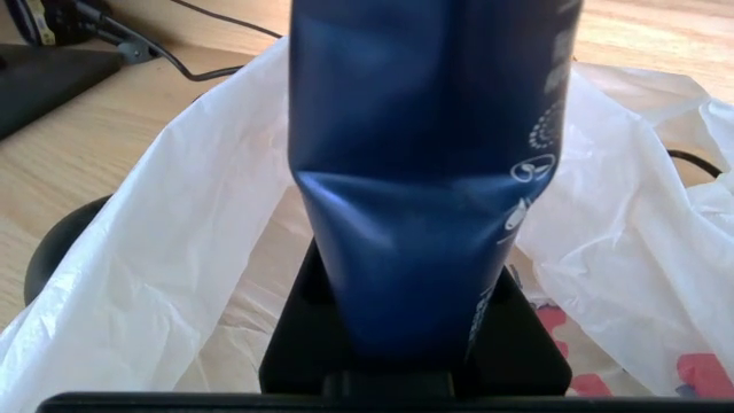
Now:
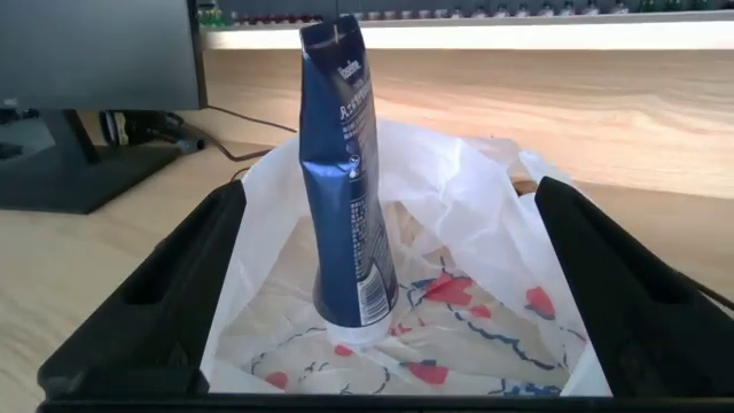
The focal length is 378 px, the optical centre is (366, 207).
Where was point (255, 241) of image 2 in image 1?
[194, 261]
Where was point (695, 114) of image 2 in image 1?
out of view
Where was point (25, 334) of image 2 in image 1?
out of view
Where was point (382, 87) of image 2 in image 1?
out of view
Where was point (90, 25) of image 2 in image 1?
out of view
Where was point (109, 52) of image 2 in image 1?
out of view
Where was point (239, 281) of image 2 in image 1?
[163, 344]
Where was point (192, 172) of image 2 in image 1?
[138, 92]
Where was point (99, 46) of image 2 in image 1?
out of view
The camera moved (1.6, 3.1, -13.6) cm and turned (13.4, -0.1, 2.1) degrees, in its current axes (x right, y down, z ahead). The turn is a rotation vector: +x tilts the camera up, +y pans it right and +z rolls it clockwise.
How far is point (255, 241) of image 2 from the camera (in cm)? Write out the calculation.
In image 1: (194, 261)
Lens distortion: small
Without the rotation = (194, 261) rotated by (-13.4, 0.1, -2.1) degrees = (187, 363)
Shift in y = 363 − 241 = 122 px
Pixels from centre = 363 − 207 = 156 px
Depth = (focal length × move down − pixels from centre × move ahead) ÷ shift = (378 × 3.1 − 156 × (-13.6)) ÷ 122 = (1171.8 − (-2121.6)) ÷ 122 = 3293.4 ÷ 122 = 27.0 cm
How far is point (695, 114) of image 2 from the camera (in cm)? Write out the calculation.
In image 1: out of view, so can't triangulate
Depth by eye ≈ 37.7 cm
